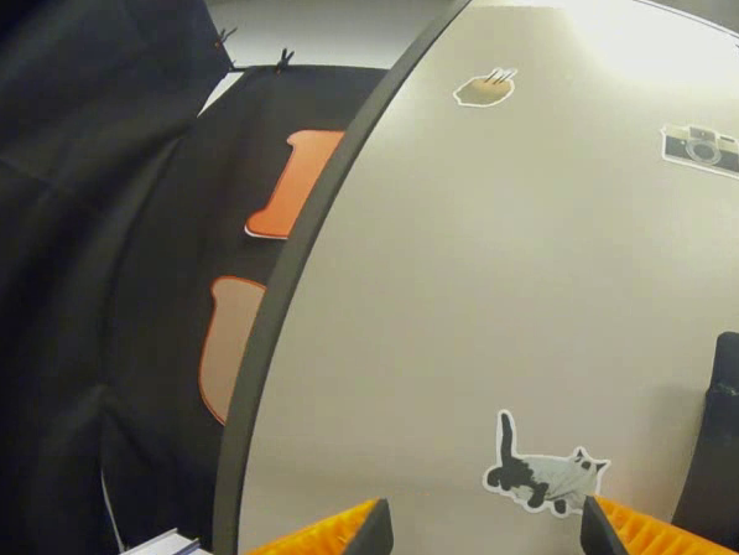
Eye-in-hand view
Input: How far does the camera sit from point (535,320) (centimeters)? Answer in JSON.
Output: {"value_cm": 18.2}
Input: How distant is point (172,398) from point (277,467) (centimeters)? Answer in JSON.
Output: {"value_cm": 65.5}
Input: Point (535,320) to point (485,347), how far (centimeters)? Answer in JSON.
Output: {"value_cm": 3.0}
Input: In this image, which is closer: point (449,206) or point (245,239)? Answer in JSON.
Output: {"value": "point (449,206)"}
